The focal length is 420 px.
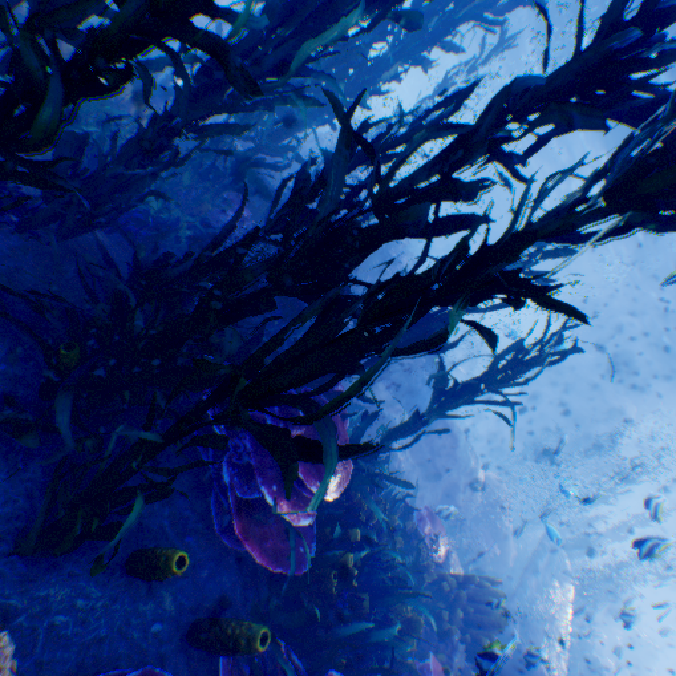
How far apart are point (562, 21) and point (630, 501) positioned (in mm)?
79664

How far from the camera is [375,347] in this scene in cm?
214

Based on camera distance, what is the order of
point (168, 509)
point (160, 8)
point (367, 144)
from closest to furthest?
point (160, 8), point (367, 144), point (168, 509)

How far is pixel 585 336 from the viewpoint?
93.5 ft

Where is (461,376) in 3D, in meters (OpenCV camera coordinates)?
(13.17, 3.93, 44.38)

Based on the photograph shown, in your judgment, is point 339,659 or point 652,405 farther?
point 652,405

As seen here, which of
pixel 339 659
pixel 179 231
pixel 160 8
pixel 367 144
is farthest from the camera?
pixel 179 231

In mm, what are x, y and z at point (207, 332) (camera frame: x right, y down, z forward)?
(-828, -45, 2805)

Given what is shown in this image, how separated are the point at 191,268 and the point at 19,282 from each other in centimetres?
139

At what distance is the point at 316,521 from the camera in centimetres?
496

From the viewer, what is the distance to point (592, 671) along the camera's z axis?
58.9ft

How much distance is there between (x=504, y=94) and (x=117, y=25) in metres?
1.79

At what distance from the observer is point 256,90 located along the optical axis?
1.96 m

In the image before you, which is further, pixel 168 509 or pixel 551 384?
pixel 551 384

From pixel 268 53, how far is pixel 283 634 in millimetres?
4747

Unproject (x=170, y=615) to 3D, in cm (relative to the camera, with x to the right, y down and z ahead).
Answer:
(-123, 206, 340)

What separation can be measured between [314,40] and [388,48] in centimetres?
389

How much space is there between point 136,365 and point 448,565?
7.66 m

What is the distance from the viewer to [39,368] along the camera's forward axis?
3.36 m

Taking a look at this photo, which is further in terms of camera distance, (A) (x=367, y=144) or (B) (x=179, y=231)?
(B) (x=179, y=231)

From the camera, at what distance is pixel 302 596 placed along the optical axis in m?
4.28

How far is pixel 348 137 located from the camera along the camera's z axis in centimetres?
224

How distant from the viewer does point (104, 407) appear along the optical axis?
3343mm
